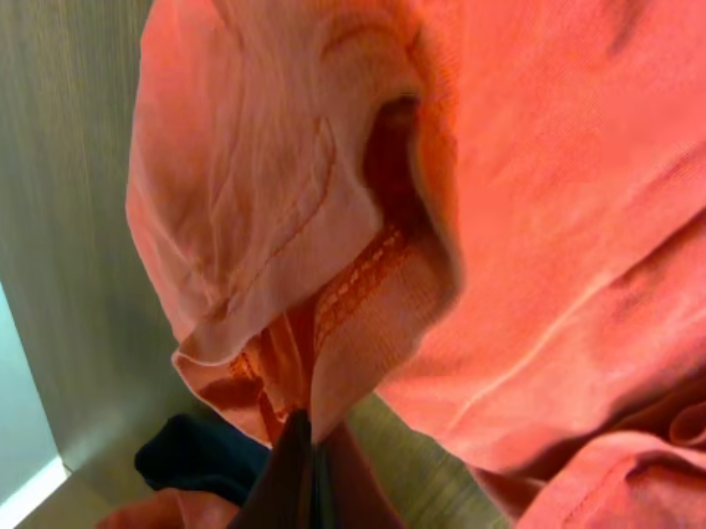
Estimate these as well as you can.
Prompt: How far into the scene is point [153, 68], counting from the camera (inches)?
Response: 6.4

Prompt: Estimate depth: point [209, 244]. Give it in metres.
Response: 0.163

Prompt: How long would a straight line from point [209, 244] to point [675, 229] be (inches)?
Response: 5.6

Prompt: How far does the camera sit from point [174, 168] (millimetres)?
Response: 166

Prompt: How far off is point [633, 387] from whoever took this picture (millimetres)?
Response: 168

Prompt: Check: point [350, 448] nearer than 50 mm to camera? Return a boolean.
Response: false

